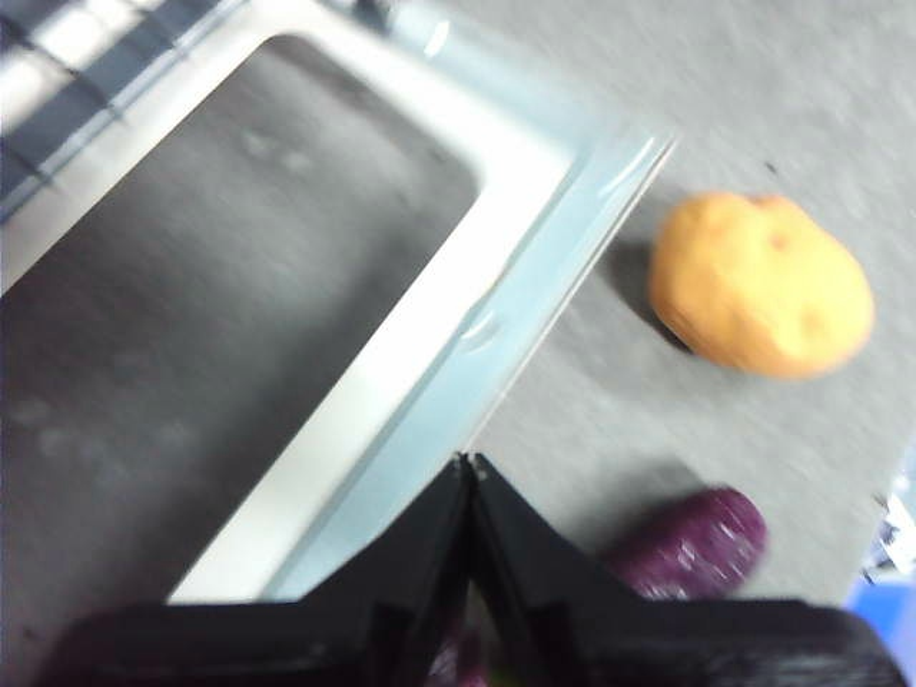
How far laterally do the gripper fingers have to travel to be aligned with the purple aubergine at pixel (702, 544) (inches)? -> Right: 3.1 in
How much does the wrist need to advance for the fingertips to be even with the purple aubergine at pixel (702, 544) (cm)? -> 8.1 cm
